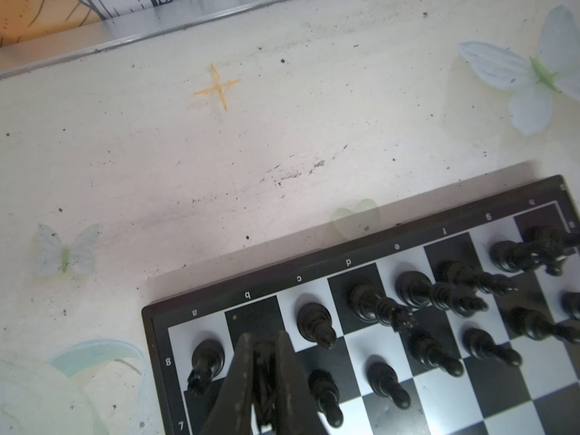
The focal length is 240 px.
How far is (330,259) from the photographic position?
0.500ft

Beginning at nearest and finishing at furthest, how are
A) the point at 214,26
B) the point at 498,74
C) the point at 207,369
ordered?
the point at 207,369 → the point at 214,26 → the point at 498,74

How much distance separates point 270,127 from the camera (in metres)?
0.176

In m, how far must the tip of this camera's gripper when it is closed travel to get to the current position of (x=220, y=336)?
0.056

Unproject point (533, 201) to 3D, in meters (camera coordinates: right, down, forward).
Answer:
(0.157, -0.010, 0.176)

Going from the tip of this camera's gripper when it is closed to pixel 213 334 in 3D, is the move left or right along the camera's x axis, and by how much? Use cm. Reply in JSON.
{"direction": "left", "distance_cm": 3.4}

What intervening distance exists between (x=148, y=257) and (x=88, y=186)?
63 mm

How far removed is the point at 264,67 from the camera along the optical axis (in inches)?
7.11

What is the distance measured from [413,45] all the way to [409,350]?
206 mm

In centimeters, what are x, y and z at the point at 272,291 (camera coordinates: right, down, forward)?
(-1.2, 4.0, 14.5)

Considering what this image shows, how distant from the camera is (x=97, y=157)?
0.513 feet

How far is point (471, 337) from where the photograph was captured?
15.4 cm

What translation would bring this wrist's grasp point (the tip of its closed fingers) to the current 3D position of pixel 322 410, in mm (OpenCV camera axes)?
(27, 44, 36)

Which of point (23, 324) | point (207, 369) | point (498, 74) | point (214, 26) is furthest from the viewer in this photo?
point (498, 74)

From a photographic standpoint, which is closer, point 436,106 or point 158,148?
point 158,148

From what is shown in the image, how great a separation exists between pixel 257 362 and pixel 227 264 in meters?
0.082

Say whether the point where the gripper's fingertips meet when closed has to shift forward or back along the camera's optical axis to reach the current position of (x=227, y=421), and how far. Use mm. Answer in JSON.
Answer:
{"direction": "back", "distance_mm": 34}

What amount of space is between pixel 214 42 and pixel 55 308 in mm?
204

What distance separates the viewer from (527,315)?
0.531 ft

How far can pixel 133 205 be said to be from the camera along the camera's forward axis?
0.156 meters

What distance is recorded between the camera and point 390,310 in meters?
0.117

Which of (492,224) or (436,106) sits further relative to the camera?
(436,106)

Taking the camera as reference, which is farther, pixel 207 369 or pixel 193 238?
pixel 193 238

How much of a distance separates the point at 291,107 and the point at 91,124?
0.143m

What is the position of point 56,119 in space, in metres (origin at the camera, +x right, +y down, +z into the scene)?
(-0.166, -0.065, 0.155)

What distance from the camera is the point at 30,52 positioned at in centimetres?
16.8

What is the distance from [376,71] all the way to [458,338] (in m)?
0.178
